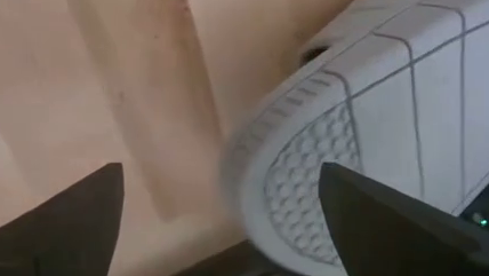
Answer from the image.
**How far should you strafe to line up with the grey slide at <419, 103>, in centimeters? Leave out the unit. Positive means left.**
-7.2

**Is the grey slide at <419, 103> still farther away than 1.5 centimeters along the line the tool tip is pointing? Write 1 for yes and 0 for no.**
1

